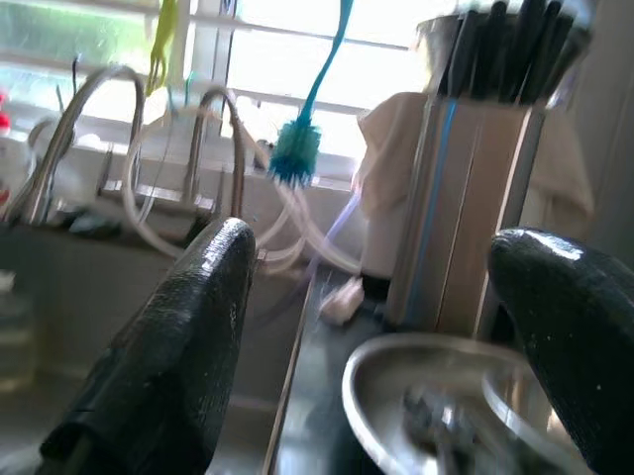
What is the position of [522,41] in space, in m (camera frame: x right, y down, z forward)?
(0.195, -0.181, 0.372)

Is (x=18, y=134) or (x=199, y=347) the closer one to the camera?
(x=199, y=347)

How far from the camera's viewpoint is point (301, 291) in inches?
23.11

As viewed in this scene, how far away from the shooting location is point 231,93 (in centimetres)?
52.0

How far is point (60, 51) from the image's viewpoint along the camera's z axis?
66.3cm

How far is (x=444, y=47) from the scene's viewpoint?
16.46 inches

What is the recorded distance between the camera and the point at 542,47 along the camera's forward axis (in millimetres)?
368

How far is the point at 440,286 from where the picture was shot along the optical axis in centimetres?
38.7

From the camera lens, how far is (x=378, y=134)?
1.683 feet

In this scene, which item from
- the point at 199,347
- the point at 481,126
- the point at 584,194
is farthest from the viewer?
the point at 584,194

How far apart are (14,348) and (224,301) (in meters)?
0.674

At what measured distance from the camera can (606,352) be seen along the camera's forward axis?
65 millimetres

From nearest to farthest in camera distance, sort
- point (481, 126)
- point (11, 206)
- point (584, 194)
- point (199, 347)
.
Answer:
point (199, 347) < point (481, 126) < point (584, 194) < point (11, 206)

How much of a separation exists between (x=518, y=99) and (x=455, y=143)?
80mm

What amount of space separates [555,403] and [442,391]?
0.226 metres

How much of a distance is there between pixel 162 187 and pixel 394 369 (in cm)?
49.8

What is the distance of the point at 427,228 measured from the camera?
15.40 inches

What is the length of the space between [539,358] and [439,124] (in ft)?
1.118

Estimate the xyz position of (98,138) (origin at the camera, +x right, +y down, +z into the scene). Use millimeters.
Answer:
(-395, -167, 704)

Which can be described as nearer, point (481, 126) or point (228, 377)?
point (228, 377)

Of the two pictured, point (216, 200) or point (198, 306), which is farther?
point (216, 200)

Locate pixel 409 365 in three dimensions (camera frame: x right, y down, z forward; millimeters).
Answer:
(71, 104, 301)

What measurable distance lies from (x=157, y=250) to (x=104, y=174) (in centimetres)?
15.3
